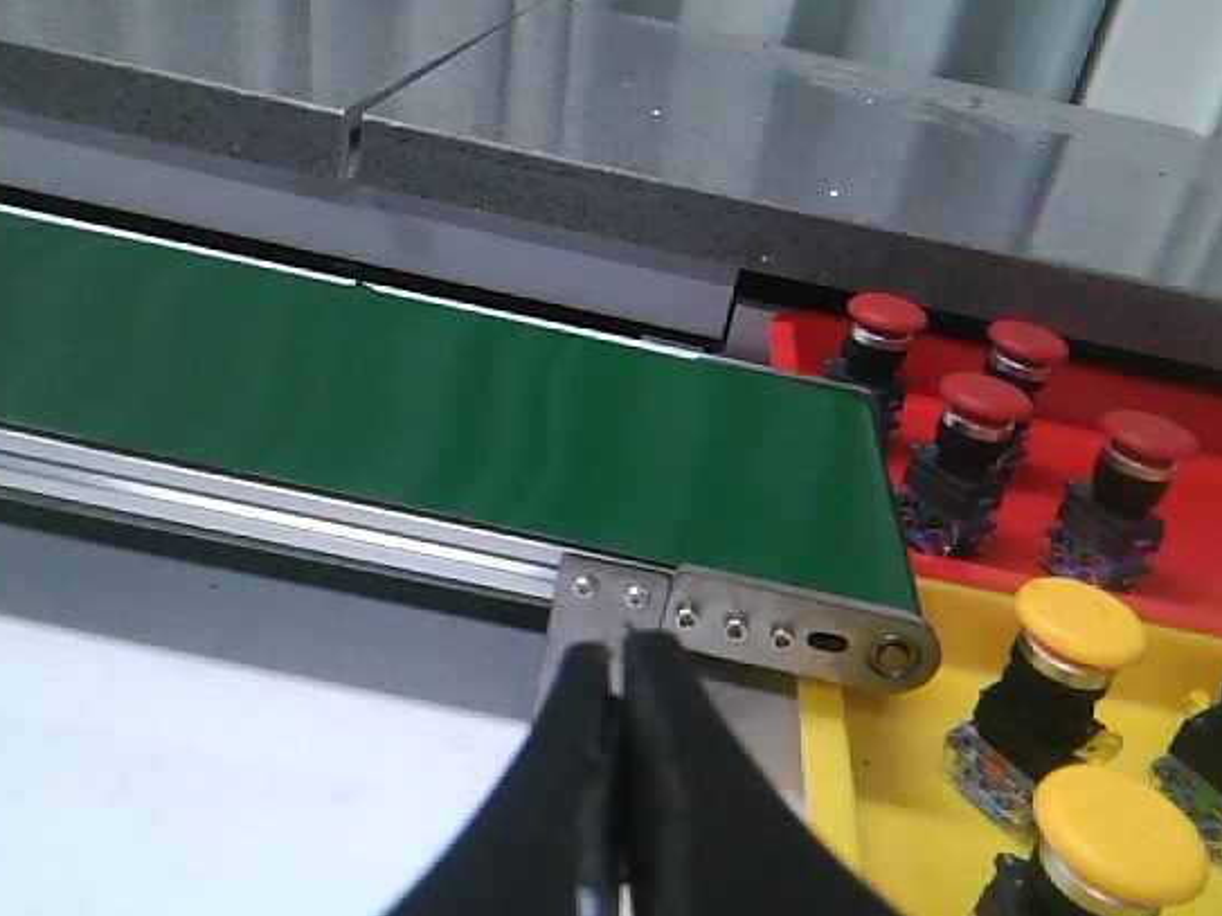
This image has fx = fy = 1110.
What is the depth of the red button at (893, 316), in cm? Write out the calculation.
Actual size: about 3.6 cm
Edges: (850, 304), (926, 326)
Apparent size = sqrt((926 - 850)^2 + (326 - 304)^2) = 79 px
Depth = focal length * actual size / apparent size = 1110 * 3.6 / 79 = 50.6 cm
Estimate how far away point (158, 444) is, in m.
0.332
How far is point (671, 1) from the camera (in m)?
1.210
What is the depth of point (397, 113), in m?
0.614
